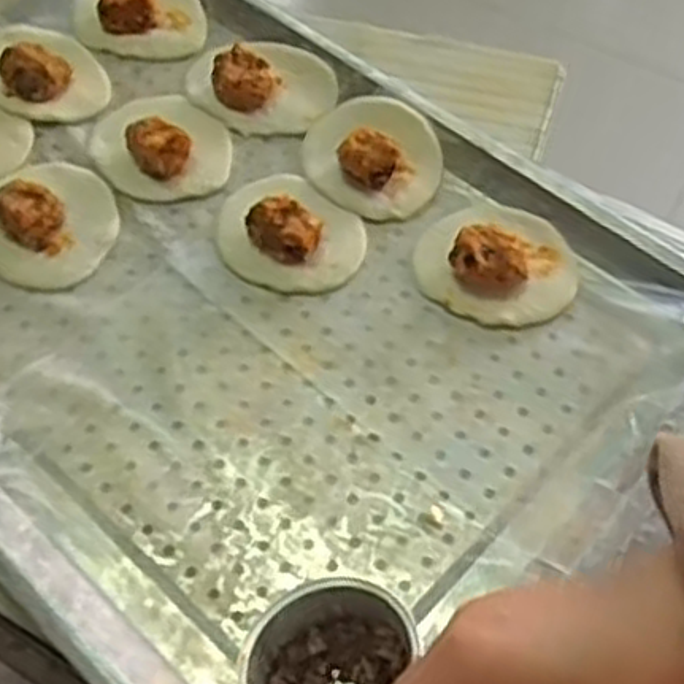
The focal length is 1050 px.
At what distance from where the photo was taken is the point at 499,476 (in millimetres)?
569

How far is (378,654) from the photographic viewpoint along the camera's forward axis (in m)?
0.500

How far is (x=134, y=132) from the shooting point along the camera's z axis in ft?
2.185

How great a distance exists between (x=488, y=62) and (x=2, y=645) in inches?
19.25

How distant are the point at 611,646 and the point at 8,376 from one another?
1.317 ft

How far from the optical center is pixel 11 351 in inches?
24.38

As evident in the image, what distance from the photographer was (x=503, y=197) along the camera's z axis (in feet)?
2.151

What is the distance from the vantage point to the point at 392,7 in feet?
6.641

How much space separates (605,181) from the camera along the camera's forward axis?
182.3 cm

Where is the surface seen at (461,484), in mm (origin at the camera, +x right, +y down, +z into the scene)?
(64, 76, 567)

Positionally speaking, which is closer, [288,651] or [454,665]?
[454,665]

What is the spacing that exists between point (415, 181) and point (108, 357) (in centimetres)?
21.8

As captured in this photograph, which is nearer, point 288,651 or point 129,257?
point 288,651

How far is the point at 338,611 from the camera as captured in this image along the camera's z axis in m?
0.518

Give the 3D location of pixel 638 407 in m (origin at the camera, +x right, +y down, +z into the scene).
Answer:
(0.162, 0.035, 0.570)

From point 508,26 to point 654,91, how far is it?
294 mm

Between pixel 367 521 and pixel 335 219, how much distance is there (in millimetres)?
193

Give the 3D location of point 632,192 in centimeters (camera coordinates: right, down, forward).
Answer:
(50.8, -26.0, 180.3)

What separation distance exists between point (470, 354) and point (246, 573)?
6.93 inches

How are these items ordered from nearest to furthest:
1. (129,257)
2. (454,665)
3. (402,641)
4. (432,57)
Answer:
(454,665) < (402,641) < (129,257) < (432,57)

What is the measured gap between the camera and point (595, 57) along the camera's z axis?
5.986 ft

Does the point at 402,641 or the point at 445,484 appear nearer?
the point at 402,641

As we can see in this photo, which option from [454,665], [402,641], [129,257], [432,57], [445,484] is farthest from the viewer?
[432,57]
